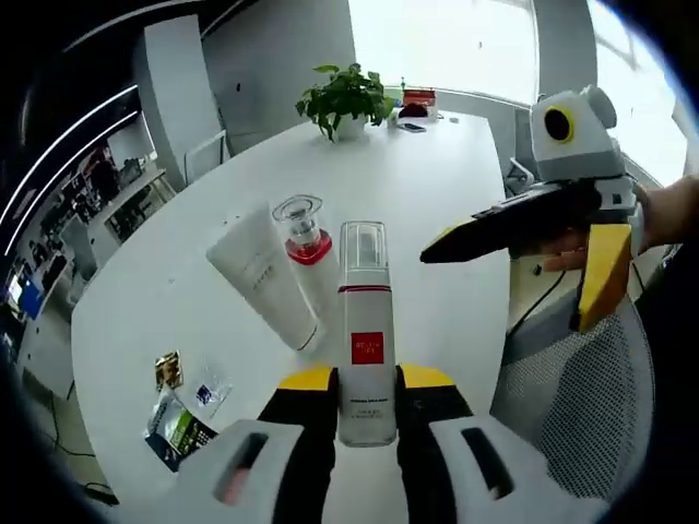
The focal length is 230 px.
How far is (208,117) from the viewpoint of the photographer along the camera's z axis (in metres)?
1.97

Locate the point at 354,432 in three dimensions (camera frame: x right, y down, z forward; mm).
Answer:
(0, 79, 85)

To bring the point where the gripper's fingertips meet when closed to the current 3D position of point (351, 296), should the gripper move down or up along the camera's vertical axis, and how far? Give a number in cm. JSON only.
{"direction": "up", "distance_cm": 3.4}

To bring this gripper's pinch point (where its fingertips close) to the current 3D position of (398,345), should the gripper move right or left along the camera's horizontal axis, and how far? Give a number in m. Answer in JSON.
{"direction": "right", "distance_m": 0.055}

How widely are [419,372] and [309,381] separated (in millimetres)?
49

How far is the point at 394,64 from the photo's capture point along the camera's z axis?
5.366 feet

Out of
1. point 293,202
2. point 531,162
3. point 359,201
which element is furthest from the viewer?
point 531,162

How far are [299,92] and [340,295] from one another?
2.92m

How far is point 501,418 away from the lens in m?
0.18

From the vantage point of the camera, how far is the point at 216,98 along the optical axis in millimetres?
2457

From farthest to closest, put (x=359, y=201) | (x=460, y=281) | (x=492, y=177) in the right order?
(x=492, y=177), (x=359, y=201), (x=460, y=281)

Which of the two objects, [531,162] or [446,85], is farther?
[446,85]

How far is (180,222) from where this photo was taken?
57.2 cm

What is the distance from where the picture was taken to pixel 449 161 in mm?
636

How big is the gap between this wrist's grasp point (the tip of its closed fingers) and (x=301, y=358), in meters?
0.17

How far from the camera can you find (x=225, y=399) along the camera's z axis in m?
0.22

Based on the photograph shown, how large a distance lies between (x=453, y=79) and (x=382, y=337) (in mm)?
2438

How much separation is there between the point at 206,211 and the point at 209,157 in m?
0.69

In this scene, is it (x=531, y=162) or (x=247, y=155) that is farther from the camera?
(x=531, y=162)

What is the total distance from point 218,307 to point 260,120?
3226 millimetres

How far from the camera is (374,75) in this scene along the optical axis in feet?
2.53

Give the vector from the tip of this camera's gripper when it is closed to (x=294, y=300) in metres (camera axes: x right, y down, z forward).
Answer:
(-0.054, -0.013, 0.085)

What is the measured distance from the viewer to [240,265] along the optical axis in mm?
148

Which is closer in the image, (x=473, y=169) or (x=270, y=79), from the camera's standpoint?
(x=473, y=169)

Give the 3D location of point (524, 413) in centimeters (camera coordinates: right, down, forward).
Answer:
(20.3, 18.2, 17.2)

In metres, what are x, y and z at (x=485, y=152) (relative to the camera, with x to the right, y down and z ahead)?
(0.496, -0.413, 0.703)

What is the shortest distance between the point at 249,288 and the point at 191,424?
243mm
